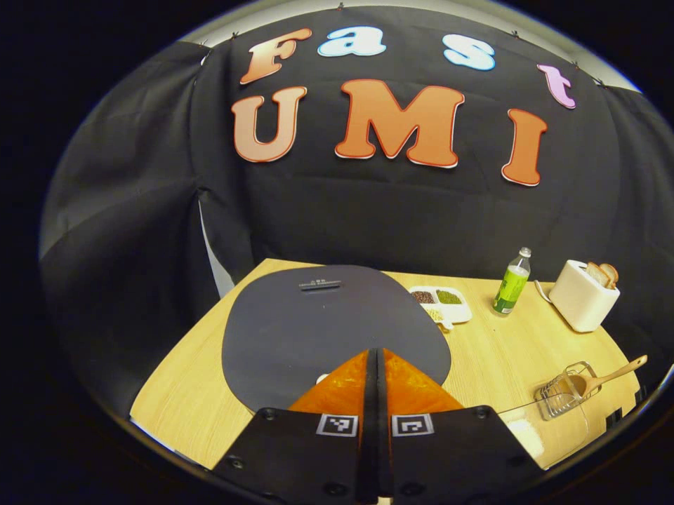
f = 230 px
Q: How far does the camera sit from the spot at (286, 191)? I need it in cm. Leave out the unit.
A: 75.9
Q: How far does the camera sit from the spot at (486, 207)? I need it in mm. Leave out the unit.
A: 570
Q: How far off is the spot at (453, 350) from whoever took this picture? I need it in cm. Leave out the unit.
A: 36.3
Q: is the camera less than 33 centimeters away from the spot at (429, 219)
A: No
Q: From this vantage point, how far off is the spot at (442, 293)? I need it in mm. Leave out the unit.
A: 560
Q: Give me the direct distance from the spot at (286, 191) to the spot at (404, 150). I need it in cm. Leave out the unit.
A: 42.7
